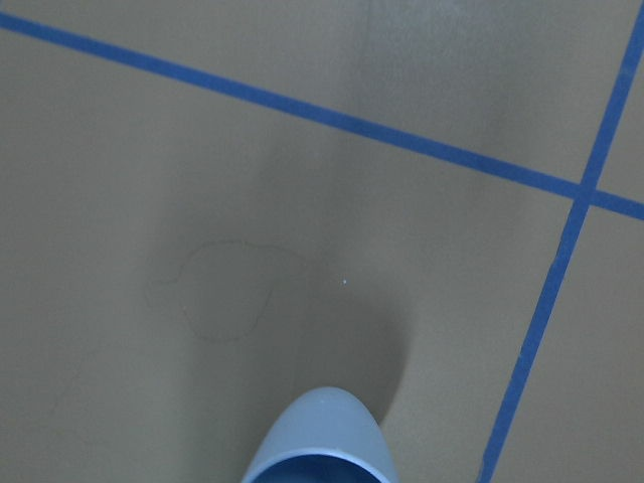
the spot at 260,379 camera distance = 0.300 meters.
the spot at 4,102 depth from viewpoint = 0.293 meters.
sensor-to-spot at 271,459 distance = 0.211 meters.
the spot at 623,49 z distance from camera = 0.275 meters.
